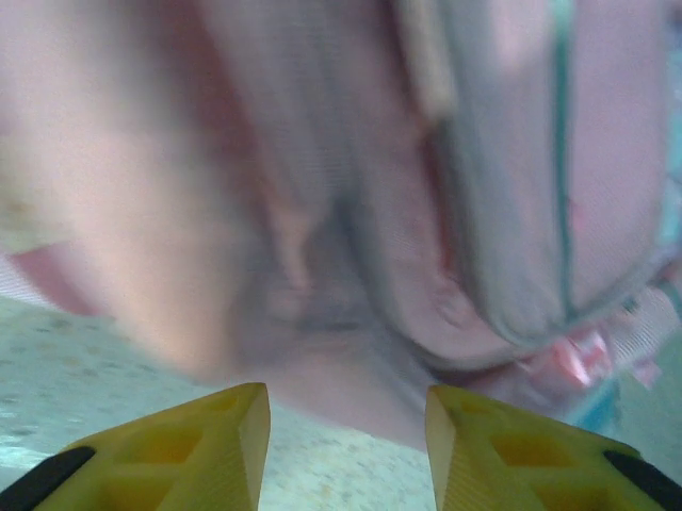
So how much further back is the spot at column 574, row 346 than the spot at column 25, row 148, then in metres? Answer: 0.103m
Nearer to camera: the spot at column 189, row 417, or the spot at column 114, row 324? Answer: the spot at column 189, row 417
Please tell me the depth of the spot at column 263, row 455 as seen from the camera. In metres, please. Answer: 0.088m
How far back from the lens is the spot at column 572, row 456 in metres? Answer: 0.061m
